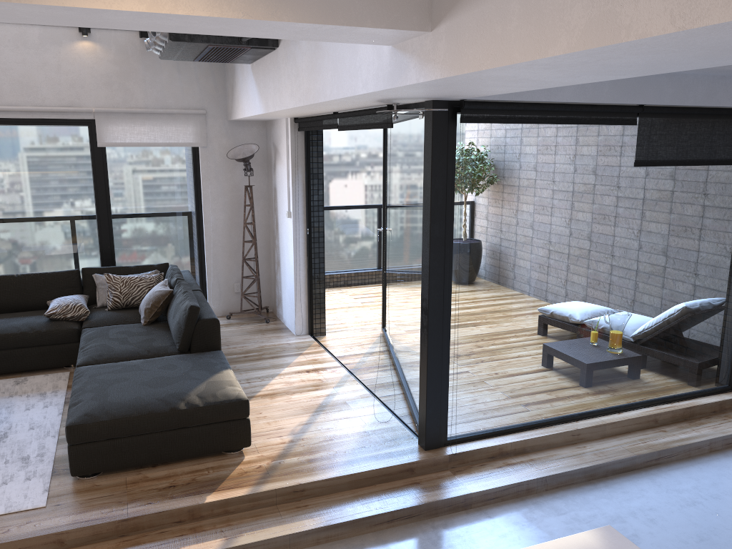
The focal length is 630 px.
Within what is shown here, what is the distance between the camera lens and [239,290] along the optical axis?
6848 mm

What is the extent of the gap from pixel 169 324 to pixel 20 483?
1.79m

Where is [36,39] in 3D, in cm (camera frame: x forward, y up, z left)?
(572, 221, 298)

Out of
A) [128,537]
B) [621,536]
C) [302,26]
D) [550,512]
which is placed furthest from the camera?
[550,512]

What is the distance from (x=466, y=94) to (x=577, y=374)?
2.13 metres

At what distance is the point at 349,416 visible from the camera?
14.2 ft

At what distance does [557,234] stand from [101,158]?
4468mm

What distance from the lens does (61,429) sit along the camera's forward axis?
414cm

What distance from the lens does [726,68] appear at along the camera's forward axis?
3.61 meters

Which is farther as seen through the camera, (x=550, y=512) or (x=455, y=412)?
(x=455, y=412)

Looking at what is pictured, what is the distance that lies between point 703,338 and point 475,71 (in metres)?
3.45

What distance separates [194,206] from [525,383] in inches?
160

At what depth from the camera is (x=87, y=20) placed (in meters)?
2.10

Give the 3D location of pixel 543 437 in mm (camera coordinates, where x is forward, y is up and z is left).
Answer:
(4051, -982, -1135)

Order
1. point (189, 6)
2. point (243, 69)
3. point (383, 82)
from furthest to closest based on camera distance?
point (243, 69) → point (383, 82) → point (189, 6)

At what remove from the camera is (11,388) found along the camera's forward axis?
15.8ft

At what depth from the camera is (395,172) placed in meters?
5.20

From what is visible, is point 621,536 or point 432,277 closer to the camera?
point 621,536

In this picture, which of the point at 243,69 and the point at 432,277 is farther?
the point at 243,69

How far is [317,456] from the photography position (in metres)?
3.78

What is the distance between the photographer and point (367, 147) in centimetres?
4326

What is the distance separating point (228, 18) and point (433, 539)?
2657 millimetres

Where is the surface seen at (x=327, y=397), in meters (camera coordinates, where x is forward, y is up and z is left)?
(4.65, -0.83, 0.28)
